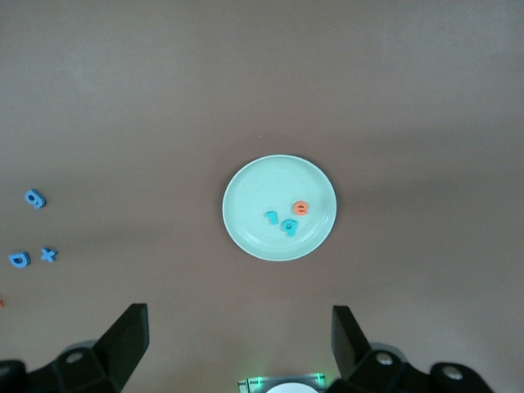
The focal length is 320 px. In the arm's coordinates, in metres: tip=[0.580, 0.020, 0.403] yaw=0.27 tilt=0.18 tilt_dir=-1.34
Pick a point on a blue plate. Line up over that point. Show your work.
Blue plate: pixel (272, 183)
Spot straight below the gripper: (256, 165)
Gap right in the image ≈ 0.027 m
Gap up in the image ≈ -0.035 m
Image right, in the arm's axes = (cos(yaw), sin(yaw)) = (cos(0.27), sin(0.27)) = (0.964, 0.267)
Image up, in the arm's axes = (-sin(yaw), cos(yaw)) = (-0.267, 0.964)
Move = gap right × image right + gap up × image up = 0.027 × (0.964, 0.267) + (-0.035) × (-0.267, 0.964) = (0.035, -0.027) m
Target = tip + move = (0.580, 0.020) + (0.035, -0.027) = (0.615, -0.007) m
Distance to move = √(0.035² + (-0.027)²) = 0.044 m
Lined up before the move (within 0.02 m)? 0.044 ≥ 0.02, so no
